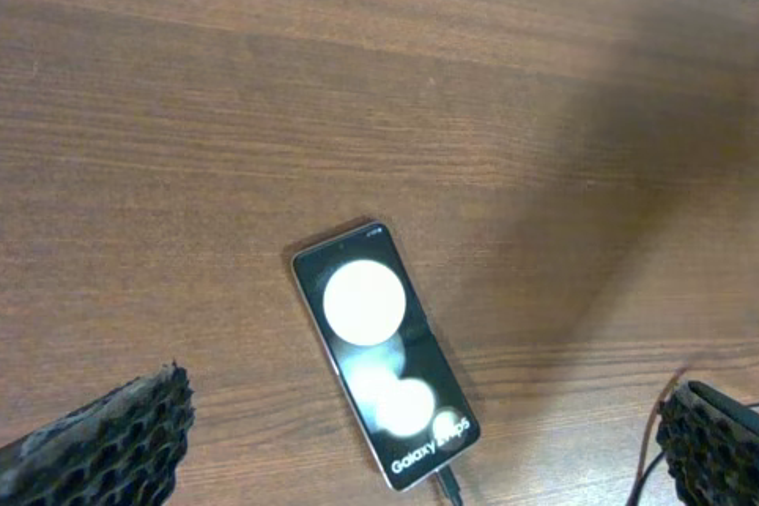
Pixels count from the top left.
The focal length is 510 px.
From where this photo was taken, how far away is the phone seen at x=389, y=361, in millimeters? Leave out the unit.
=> 341
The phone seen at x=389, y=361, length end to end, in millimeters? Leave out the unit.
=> 165
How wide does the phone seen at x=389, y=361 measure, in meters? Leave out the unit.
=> 0.069
